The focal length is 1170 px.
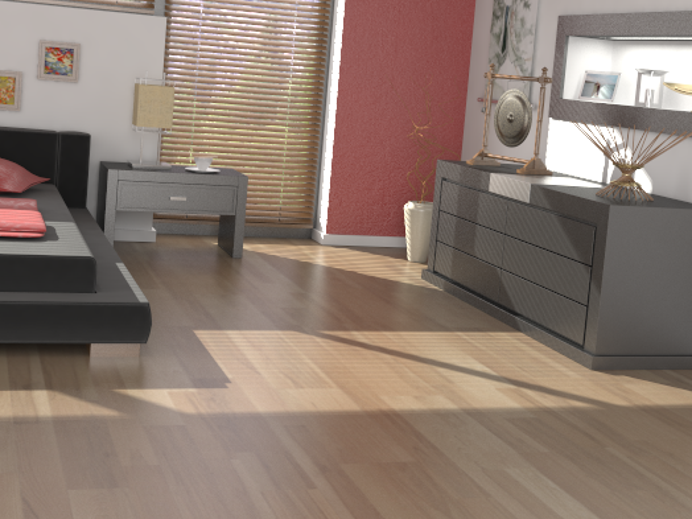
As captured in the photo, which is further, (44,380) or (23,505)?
(44,380)

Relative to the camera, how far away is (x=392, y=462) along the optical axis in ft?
10.2

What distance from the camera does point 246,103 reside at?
21.8ft

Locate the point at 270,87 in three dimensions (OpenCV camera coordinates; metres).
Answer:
(-0.43, -0.98, 6.67)

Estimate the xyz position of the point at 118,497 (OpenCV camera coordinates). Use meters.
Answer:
(-0.51, 0.54, 2.73)

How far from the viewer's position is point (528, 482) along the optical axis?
3.02 meters

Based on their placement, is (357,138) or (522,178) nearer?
(522,178)

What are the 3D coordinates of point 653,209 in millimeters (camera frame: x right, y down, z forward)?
(1128, -184, 4251)

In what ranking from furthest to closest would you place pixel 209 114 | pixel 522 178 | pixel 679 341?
1. pixel 209 114
2. pixel 522 178
3. pixel 679 341

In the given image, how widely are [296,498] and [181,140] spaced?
13.4ft

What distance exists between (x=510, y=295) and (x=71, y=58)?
8.72 feet

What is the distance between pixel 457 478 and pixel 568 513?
0.31 meters

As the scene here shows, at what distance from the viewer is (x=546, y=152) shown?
5877 mm

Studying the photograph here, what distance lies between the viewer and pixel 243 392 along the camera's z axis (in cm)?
364

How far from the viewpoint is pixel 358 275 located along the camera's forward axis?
584cm

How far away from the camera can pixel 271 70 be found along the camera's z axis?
22.1 ft

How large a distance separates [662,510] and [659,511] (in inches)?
0.6

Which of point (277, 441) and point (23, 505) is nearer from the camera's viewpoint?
point (23, 505)

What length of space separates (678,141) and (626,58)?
1.33 meters

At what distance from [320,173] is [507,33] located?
139 cm

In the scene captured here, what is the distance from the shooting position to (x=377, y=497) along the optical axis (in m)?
2.85

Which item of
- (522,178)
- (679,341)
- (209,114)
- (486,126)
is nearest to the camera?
(679,341)

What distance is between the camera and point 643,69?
5.15m
